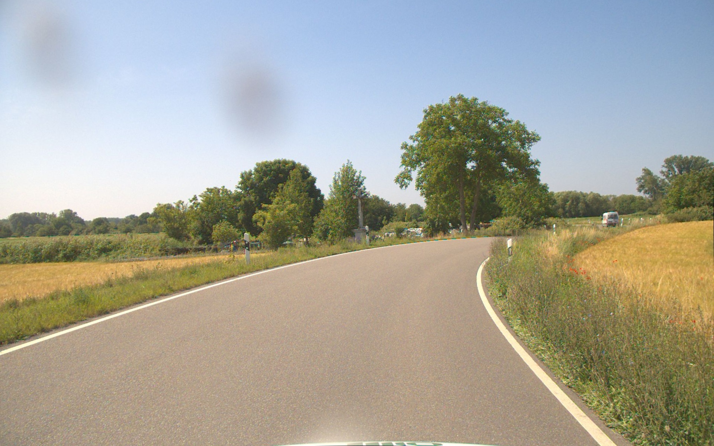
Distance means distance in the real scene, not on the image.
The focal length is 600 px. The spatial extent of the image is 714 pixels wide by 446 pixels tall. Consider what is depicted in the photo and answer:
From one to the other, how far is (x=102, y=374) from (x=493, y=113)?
52.2m

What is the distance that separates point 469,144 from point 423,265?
97.1 ft

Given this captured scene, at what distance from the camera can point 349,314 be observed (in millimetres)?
9582

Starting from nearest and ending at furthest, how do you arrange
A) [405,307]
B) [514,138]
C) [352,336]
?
[352,336] → [405,307] → [514,138]

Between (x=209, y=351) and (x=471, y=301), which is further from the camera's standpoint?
(x=471, y=301)

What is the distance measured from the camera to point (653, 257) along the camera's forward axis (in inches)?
992

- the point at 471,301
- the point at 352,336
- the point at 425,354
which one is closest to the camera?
the point at 425,354

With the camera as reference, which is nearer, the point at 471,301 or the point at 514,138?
the point at 471,301

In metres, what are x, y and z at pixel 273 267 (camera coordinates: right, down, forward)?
(-2.68, 1.37, 17.93)

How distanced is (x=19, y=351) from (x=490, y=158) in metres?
45.3

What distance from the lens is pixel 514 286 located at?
388 inches

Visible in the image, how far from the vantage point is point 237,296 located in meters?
11.6

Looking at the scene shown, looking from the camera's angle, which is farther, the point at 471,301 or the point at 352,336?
the point at 471,301

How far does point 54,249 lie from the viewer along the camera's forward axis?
64.0 meters

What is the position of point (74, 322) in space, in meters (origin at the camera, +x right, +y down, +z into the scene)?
(-3.97, 1.35, 8.27)

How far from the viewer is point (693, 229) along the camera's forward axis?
51086mm

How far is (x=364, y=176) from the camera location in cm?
4146

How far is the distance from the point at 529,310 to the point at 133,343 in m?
5.06

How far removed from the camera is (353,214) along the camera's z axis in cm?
4138

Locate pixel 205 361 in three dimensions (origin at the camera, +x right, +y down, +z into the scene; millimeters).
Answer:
(-1649, 1425, 6306)

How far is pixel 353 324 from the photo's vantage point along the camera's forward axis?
342 inches

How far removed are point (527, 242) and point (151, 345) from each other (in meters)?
25.5

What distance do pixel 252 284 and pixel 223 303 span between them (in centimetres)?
314
